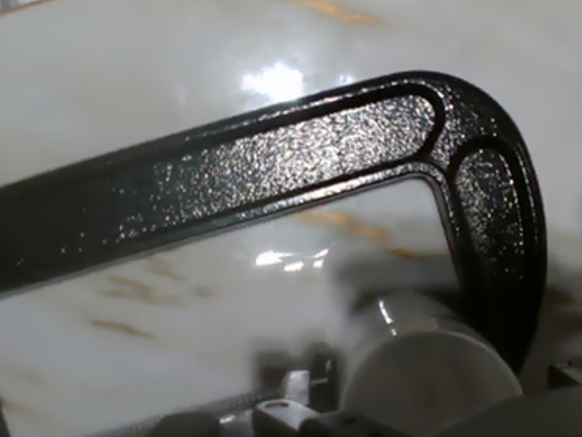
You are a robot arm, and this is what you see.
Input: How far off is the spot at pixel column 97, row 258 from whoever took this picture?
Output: 31.0 cm.
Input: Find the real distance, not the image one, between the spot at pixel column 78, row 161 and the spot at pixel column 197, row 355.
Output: 10.3 cm.
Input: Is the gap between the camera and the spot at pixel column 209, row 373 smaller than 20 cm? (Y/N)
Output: N.
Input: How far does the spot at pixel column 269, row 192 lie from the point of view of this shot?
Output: 30.6 cm.
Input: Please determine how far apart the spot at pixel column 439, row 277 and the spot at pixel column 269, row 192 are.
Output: 8.6 cm.
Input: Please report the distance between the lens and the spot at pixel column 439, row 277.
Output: 31.7 cm.
